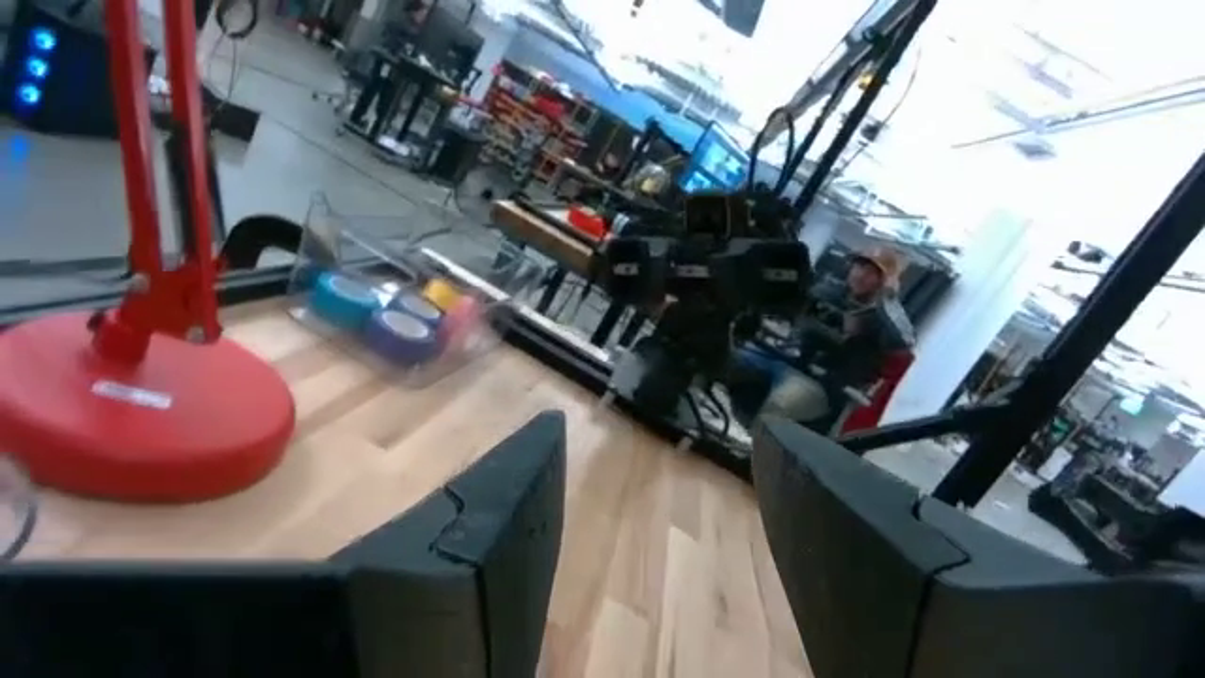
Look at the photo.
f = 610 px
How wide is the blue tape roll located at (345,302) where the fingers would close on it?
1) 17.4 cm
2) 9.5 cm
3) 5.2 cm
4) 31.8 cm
3) 5.2 cm

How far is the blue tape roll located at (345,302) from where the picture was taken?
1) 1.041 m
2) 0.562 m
2) 0.562 m

